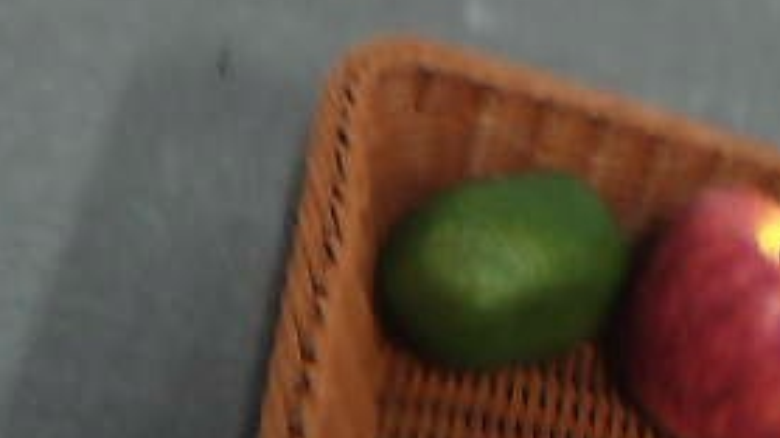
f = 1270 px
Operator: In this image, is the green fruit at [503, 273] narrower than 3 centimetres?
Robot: No.
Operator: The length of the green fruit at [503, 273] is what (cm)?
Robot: 7.2 centimetres.
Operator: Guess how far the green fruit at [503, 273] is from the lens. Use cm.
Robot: 34.4 centimetres.
